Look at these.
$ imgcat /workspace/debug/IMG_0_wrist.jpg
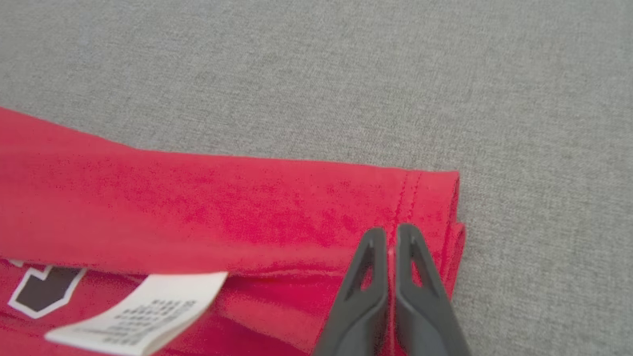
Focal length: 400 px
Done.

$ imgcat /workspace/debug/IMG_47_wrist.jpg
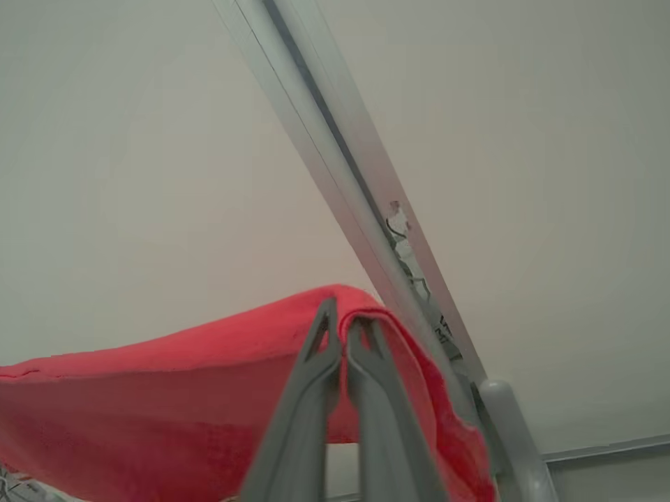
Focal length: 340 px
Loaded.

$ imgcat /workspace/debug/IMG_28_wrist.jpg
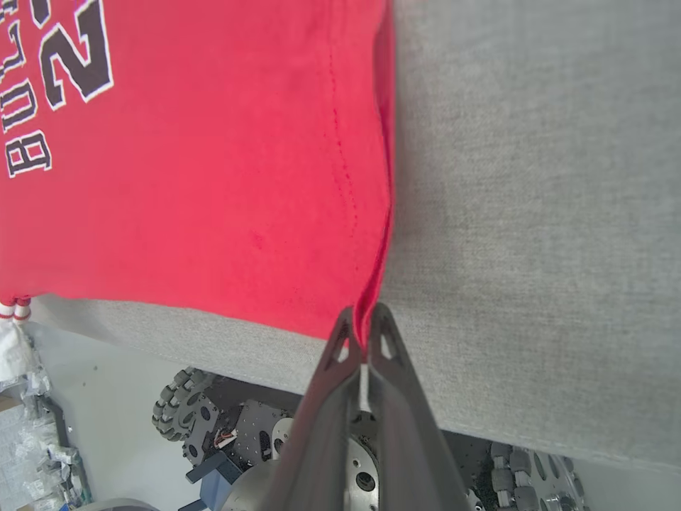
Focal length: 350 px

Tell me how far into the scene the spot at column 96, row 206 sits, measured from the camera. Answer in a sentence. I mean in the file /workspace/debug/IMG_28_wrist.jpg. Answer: The spot at column 96, row 206 has a depth from the camera of 0.182 m.
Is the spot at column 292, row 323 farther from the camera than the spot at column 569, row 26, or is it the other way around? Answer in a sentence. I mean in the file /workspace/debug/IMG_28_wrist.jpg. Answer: Of the spot at column 292, row 323 and the spot at column 569, row 26, the one farther from the camera is the spot at column 292, row 323.
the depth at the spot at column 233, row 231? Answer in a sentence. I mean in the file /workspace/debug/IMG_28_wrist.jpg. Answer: The distance from the camera to the spot at column 233, row 231 comes out to 0.133 m.
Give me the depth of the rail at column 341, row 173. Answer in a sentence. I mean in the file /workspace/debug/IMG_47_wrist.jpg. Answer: The rail at column 341, row 173 sits 0.345 m from the camera.
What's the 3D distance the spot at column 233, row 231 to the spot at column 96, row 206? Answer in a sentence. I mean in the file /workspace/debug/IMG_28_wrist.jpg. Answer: The straight-line distance between the spot at column 233, row 231 and the spot at column 96, row 206 is 0.099 m.
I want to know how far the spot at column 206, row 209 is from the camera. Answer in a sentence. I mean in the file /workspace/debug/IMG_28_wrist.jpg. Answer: The distance between the lens and the spot at column 206, row 209 is 0.139 m.
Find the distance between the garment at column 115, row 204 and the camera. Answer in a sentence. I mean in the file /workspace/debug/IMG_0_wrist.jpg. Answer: The camera sees the garment at column 115, row 204 at a depth of 0.173 m.
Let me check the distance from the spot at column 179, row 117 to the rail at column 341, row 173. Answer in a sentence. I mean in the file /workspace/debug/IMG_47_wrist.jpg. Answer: A straight line from the spot at column 179, row 117 to the rail at column 341, row 173 would be 0.172 m long.
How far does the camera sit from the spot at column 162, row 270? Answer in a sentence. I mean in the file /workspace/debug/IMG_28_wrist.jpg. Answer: The camera sees the spot at column 162, row 270 at a depth of 0.164 m.
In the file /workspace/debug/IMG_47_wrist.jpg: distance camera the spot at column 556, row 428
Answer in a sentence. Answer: The photo places the spot at column 556, row 428 at a depth of 0.422 m.
